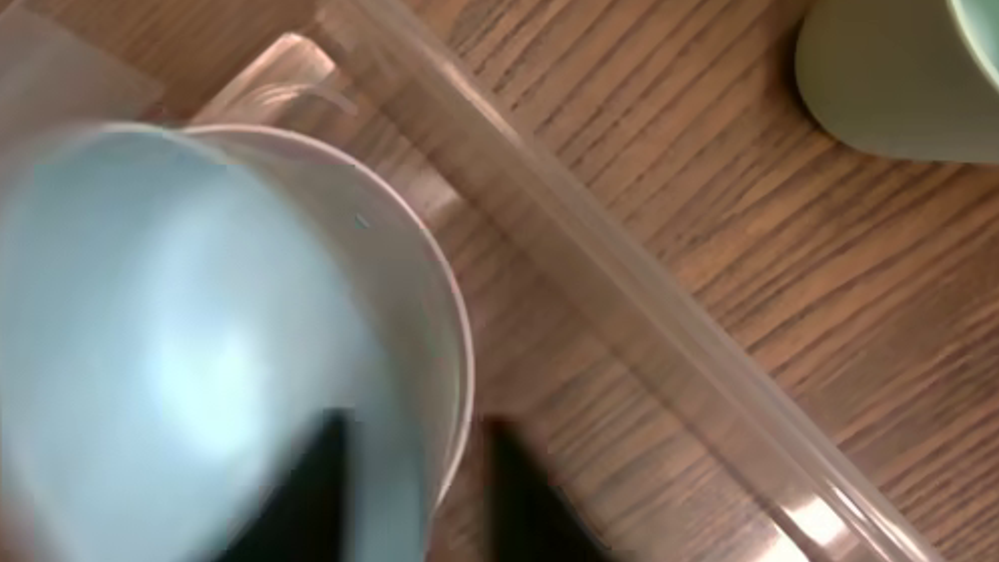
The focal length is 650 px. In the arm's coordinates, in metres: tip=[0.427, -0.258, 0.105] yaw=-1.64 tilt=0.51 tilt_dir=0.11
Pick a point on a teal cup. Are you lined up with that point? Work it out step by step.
Teal cup: at (929, 41)
Where the gripper would land: (446, 345)
Offset right in the image ≈ 0.095 m
Offset up in the image ≈ 0.068 m
Image right, in the arm's axes = (cos(yaw), sin(yaw)) = (cos(-1.64), sin(-1.64)) = (-0.069, -0.998)
Image up, in the arm's axes = (-sin(yaw), cos(yaw)) = (0.998, -0.069)
Move = offset right × image right + offset up × image up = 0.095 × (-0.069, -0.998) + 0.068 × (0.998, -0.069) = (0.061, -0.100) m
Target = tip + move = (0.427, -0.258) + (0.061, -0.100) = (0.488, -0.358) m
Length of the move = √(0.061² + (-0.100)²) = 0.117 m
Lined up (within 0.02 m)? 0.117 ≥ 0.02, so no
